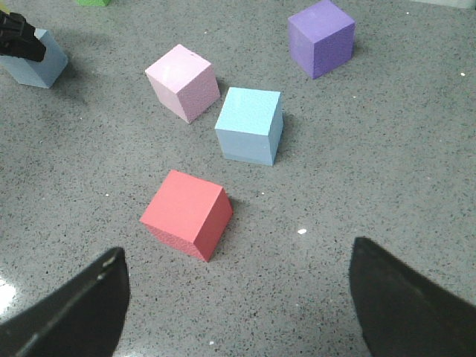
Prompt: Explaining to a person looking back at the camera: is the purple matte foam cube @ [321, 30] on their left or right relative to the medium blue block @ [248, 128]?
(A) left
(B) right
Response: (A)

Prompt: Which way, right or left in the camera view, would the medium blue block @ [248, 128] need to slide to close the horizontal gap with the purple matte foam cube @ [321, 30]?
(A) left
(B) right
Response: (B)

